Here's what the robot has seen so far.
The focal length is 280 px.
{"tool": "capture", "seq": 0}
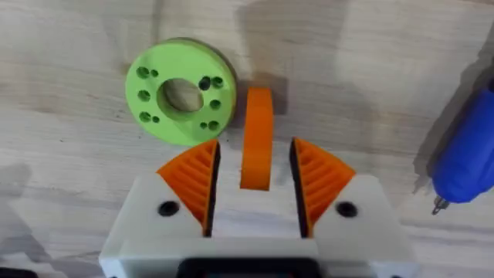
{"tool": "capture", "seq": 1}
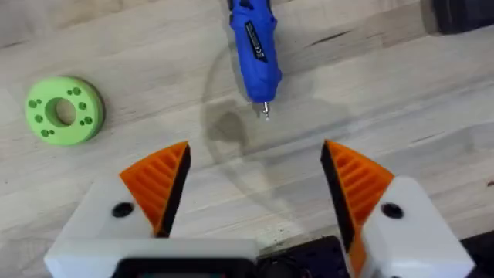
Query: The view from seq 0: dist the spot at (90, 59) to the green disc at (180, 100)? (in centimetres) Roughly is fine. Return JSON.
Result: {"value_cm": 8}
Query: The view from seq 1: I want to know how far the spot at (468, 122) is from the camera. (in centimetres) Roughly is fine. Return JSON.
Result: {"value_cm": 40}
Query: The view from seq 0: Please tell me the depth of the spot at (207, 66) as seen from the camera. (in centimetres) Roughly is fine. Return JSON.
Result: {"value_cm": 21}
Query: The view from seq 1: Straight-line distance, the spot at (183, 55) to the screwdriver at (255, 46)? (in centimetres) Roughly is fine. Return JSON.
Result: {"value_cm": 10}
